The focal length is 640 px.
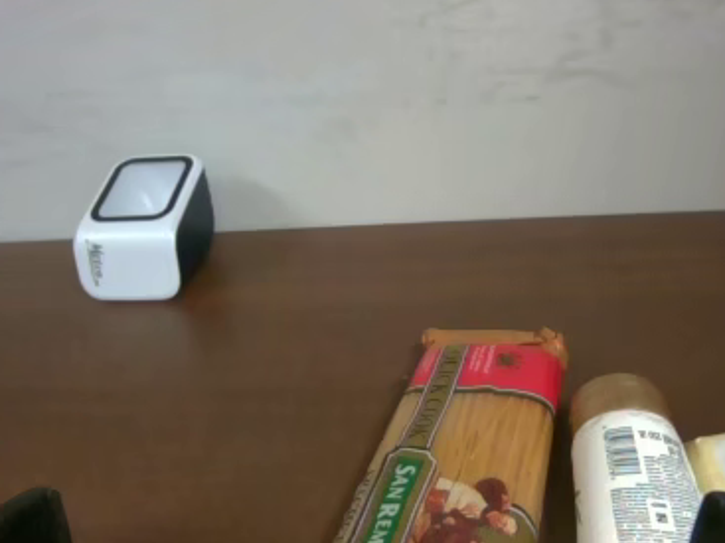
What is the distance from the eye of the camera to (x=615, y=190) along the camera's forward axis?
1.964ft

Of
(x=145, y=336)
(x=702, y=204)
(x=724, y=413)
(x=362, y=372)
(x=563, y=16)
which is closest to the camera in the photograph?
(x=724, y=413)

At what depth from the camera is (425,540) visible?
25.3 centimetres

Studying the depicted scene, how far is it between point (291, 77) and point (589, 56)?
0.261 meters

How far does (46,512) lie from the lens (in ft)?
0.294

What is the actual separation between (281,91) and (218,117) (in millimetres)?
67

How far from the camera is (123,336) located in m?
0.492

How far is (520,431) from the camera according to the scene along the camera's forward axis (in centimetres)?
31.1

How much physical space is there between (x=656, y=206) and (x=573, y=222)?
81 mm

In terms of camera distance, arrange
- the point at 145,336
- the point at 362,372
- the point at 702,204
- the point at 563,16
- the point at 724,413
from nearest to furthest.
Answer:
the point at 724,413
the point at 362,372
the point at 145,336
the point at 563,16
the point at 702,204

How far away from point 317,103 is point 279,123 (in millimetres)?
41

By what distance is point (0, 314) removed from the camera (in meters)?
0.546

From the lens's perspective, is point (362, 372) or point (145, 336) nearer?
point (362, 372)

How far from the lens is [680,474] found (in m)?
0.260

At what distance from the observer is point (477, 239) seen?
0.585 metres

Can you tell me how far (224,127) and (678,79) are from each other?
408mm

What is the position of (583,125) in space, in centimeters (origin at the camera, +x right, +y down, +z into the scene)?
(19.9, -13.1, 57.3)

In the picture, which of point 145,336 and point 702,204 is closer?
point 145,336

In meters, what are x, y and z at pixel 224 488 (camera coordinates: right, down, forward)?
(-0.073, 0.116, 0.340)

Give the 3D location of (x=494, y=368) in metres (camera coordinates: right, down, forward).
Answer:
(0.074, 0.054, 0.352)

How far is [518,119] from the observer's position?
57.8cm

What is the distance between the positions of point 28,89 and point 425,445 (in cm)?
52.8

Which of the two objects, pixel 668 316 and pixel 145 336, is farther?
pixel 145 336
